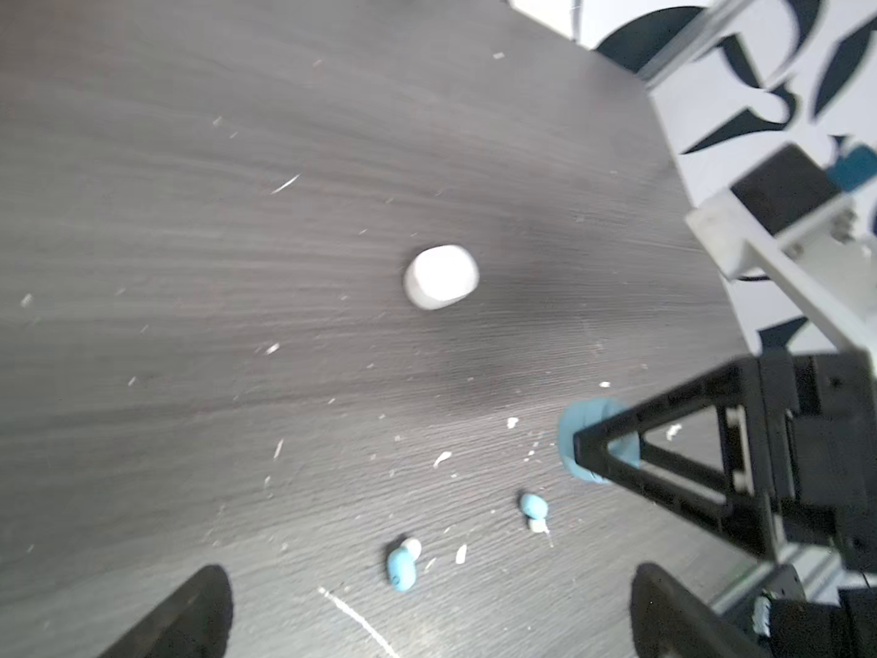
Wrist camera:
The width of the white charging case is 4.4 cm.
